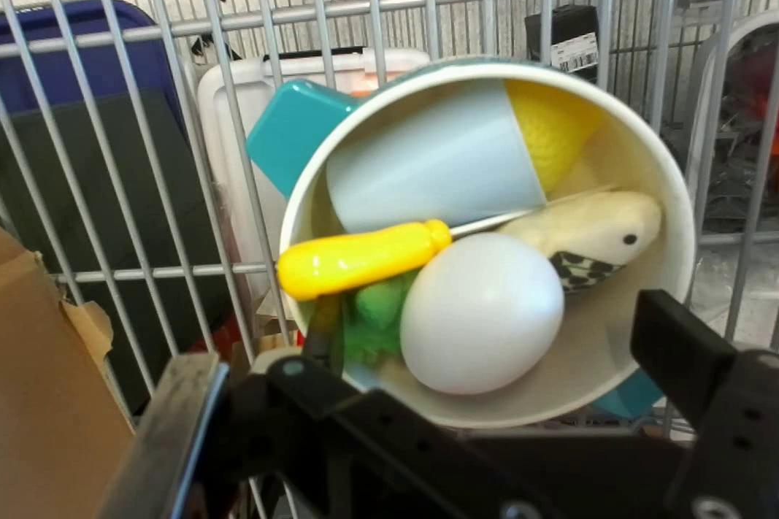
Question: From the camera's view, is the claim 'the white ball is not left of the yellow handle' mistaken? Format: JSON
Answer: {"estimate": "no"}

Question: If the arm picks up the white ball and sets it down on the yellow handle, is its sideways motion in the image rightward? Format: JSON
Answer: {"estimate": "no"}

